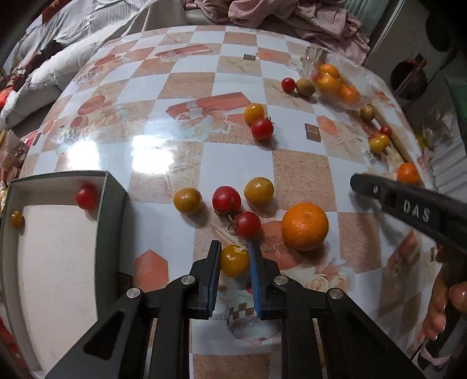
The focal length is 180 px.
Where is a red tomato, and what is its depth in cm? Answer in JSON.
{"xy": [247, 221], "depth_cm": 12.8}
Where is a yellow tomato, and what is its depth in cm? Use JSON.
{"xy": [234, 257], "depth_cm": 11.1}
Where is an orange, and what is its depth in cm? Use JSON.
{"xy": [305, 225], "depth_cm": 11.8}
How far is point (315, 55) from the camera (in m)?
0.204
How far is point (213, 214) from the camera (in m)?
0.144
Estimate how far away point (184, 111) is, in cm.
17.5
